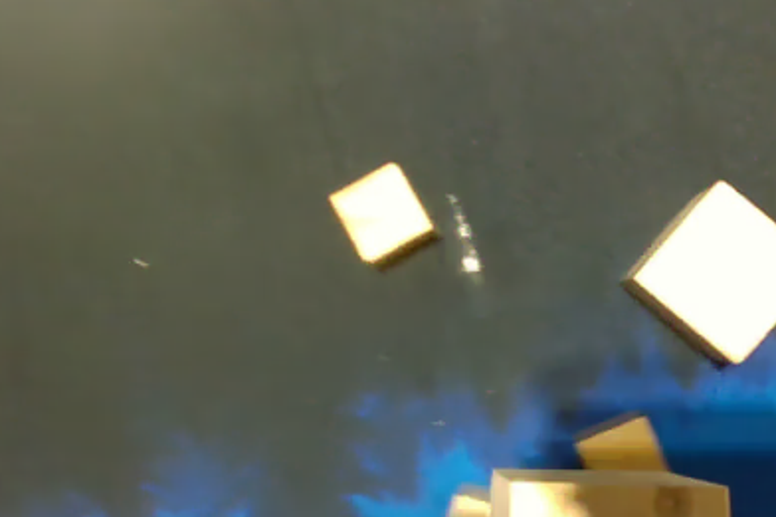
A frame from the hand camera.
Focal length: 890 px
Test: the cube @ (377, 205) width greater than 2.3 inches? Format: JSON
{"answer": false}
